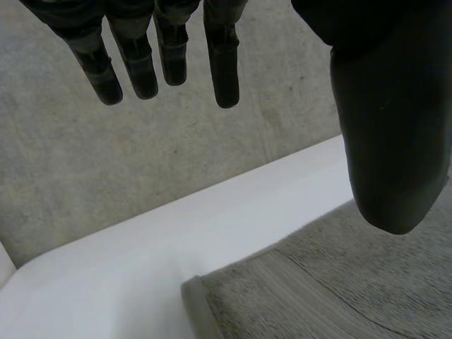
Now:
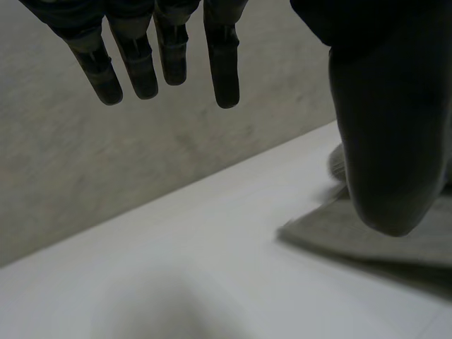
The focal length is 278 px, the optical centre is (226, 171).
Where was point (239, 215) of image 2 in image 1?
[341, 190]
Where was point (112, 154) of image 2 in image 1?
[204, 128]
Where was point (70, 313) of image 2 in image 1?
[190, 267]
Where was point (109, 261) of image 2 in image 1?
[213, 226]
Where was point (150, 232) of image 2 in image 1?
[246, 202]
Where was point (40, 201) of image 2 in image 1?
[142, 169]
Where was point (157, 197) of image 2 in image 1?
[243, 172]
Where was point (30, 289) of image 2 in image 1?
[144, 245]
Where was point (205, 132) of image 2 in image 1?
[291, 109]
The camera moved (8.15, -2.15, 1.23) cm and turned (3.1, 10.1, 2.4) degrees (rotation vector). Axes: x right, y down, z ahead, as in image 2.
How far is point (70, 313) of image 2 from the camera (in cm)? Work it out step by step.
Same point in image 1: (190, 267)
Lens distortion: small
With the camera's turn undone = (190, 267) rotated by (-3.1, -10.1, -2.4) degrees = (142, 291)
Parallax in x = 142 - 70 = 72 px
Pixels from centre = 142 - 226 = -84 px
Depth = (focal length * move right - pixels from centre * move ahead) / parallax = (278 * 8.15 - (-84) * 1.23) / 72 = (2265.7 - (-103.32)) / 72 = 2369.02 / 72 = 32.9 cm
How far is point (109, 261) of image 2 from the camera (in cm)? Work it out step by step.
Same point in image 1: (213, 226)
Lens distortion: small
With the camera's turn undone = (213, 226) rotated by (-3.1, -10.1, -2.4) degrees = (165, 245)
Parallax in x = 165 - 109 = 56 px
Pixels from centre = 165 - 226 = -61 px
Depth = (focal length * move right - pixels from centre * move ahead) / parallax = (278 * 8.15 - (-61) * 1.23) / 56 = (2265.7 - (-75.03)) / 56 = 2340.73 / 56 = 41.8 cm
